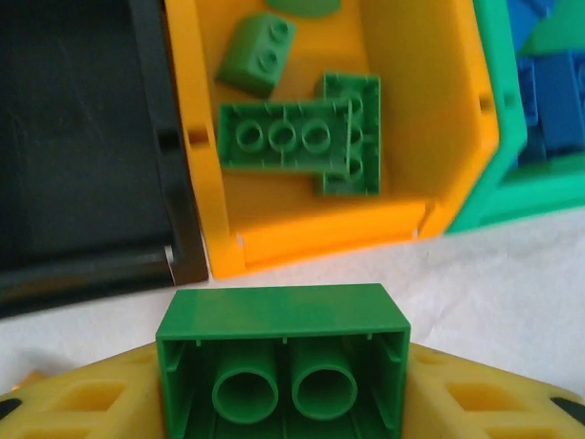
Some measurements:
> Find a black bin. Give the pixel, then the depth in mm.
column 68, row 131, 185 mm
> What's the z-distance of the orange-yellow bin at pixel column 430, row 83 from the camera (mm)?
172
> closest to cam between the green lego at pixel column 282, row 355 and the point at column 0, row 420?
point at column 0, row 420
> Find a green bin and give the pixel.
column 502, row 131
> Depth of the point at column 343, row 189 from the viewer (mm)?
194
